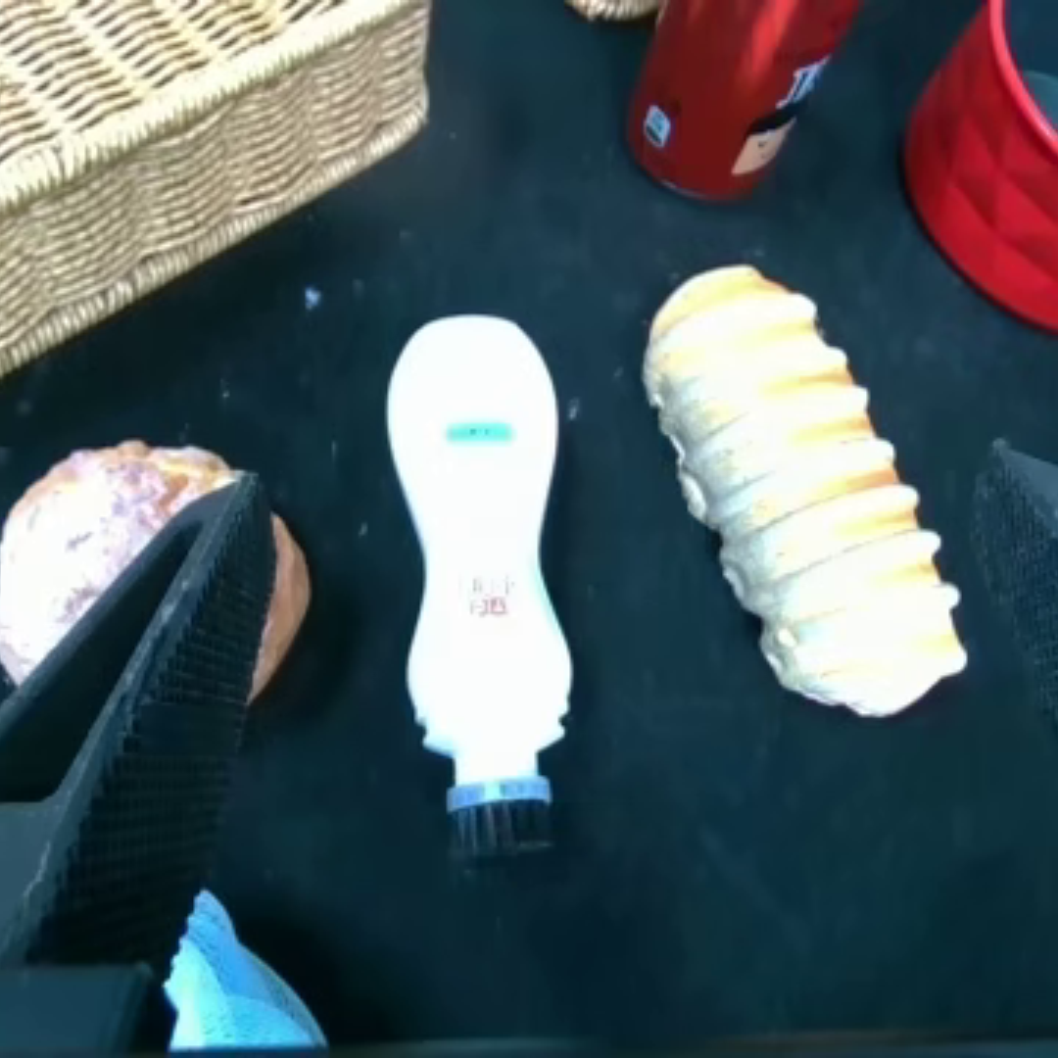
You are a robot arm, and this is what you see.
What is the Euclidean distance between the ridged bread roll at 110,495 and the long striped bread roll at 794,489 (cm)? 18.1
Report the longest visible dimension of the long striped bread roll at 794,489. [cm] 14.4
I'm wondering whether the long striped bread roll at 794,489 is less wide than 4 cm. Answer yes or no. no
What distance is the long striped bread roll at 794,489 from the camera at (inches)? 10.8
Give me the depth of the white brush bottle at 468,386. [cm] 26.6
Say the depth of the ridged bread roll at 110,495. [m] 0.217
